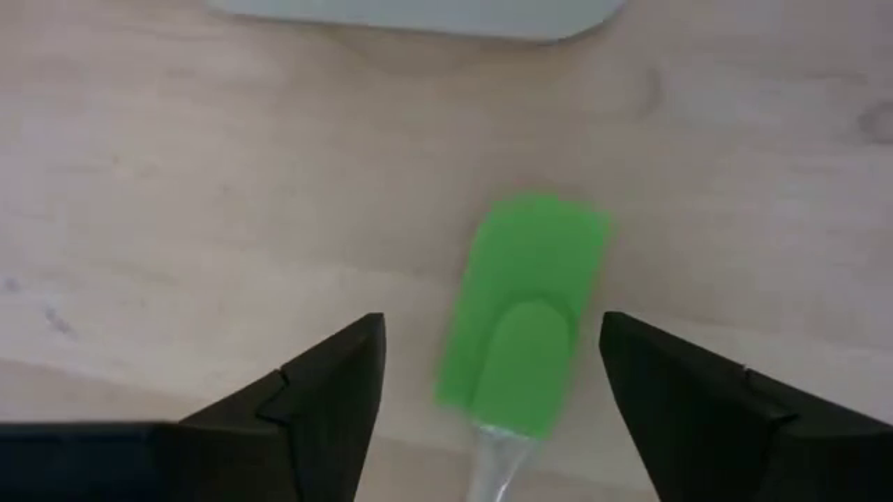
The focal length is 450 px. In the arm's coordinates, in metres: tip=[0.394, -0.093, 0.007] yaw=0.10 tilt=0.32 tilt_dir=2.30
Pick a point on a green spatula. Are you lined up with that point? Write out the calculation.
Green spatula: at (521, 324)
Where the gripper would land: (496, 317)
Gap right in the picture ≈ 0.007 m
Gap up in the picture ≈ -0.002 m
Picture right, in the arm's axes = (cos(yaw), sin(yaw)) = (cos(0.10), sin(0.10)) = (0.995, 0.100)
Picture up, in the arm's axes = (-sin(yaw), cos(yaw)) = (-0.100, 0.995)
Move = gap right × picture right + gap up × picture up = 0.007 × (0.995, 0.100) + (-0.002) × (-0.100, 0.995) = (0.007, -0.001) m
New position = tip + move = (0.394, -0.093) + (0.007, -0.001) = (0.401, -0.094) m
Distance to move = √(0.007² + (-0.001)²) = 0.007 m
Lined up (within 0.02 m)? 0.007 < 0.02, so yes
